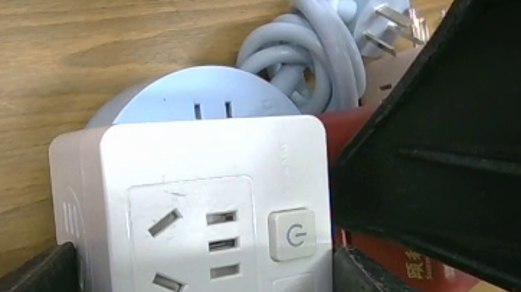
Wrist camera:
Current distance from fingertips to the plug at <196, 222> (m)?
That's about 0.025 metres.
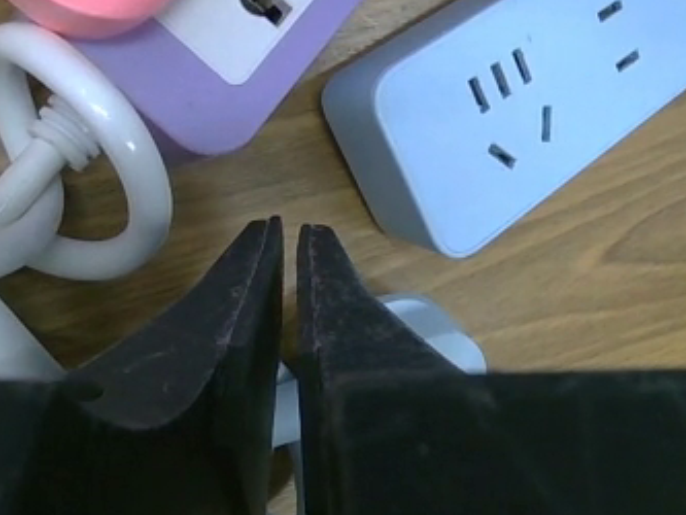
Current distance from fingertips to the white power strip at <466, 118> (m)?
That's about 0.044 metres.
